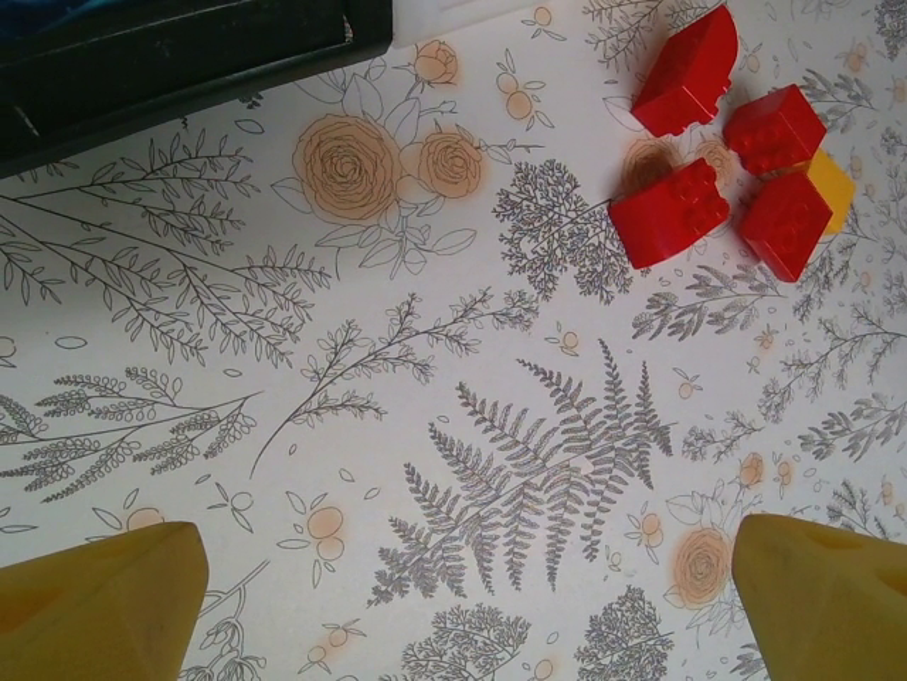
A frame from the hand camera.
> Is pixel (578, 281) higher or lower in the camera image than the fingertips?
Higher.
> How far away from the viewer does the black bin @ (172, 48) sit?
Roughly 14.3 cm.
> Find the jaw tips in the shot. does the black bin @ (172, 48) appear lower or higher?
Higher.
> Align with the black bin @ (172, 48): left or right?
Left.
